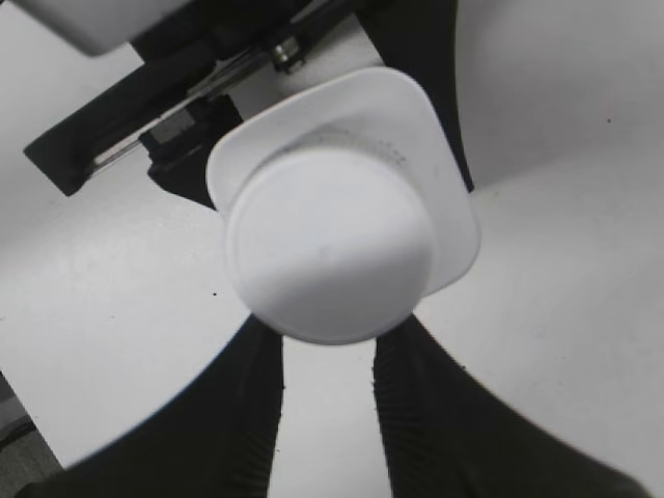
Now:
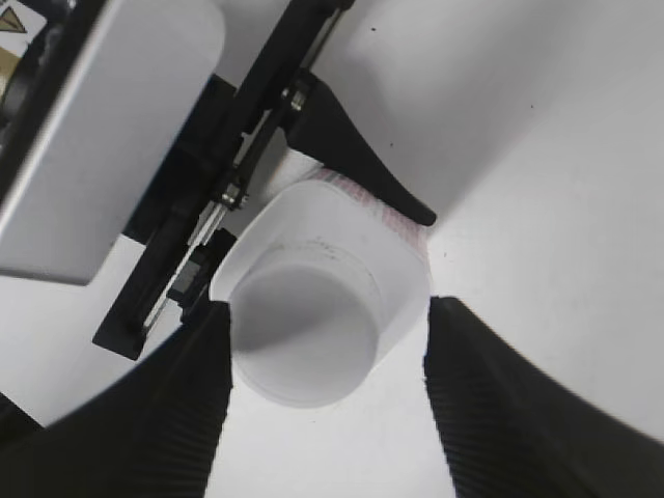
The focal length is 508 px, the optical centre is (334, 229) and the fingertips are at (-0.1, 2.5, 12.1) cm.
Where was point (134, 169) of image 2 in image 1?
out of view
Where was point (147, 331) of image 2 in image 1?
[96, 169]
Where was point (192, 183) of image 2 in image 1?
[253, 11]
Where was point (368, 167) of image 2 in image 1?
[443, 96]
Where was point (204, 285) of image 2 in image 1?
[199, 145]
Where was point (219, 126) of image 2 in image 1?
out of view
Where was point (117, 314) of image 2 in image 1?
[71, 130]
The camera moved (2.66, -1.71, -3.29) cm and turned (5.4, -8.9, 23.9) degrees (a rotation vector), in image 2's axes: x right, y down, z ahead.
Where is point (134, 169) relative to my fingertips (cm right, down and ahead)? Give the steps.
In image 1: out of view, so can't triangulate
Depth ≈ 10.5 cm
Right of the camera = (x - centre x) · depth / focal length = (134 - 334) · 10.5 / 508 = -4.1 cm
Down from the camera = (y - centre y) · depth / focal length = (169 - 229) · 10.5 / 508 = -1.2 cm
From the fingertips = (right, down, depth) - fingertips = (-4.1, -1.2, 10.5) - (-0.1, 2.5, 12.1) = (-4.0, -3.7, -1.6) cm
Between the fingers? no
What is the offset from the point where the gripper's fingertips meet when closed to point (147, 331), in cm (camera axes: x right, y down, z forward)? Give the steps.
In image 1: (96, 169)
Lens distortion: small
With the camera's turn undone = (96, 169) rotated by (-5.4, 8.9, -23.9) degrees = (190, 298)
Shift in x = 190 - 147 = 43 px
Pixels from centre = 190 - 334 = -144 px
Depth = (focal length · move right - pixels from centre · move ahead) / shift = (508 · 2.66 - (-144) · (-3.29)) / 43 = (1351.28 - 473.76) / 43 = 877.52 / 43 = 20.4 cm
Right of the camera = (x - centre x) · depth / focal length = (147 - 334) · 20.4 / 508 = -7.5 cm
Down from the camera = (y - centre y) · depth / focal length = (331 - 229) · 20.4 / 508 = 4.1 cm
From the fingertips = (right, down, depth) - fingertips = (-7.5, 4.1, 20.4) - (-0.1, 2.5, 12.1) = (-7.4, 1.6, 8.3) cm
Between the fingers? no
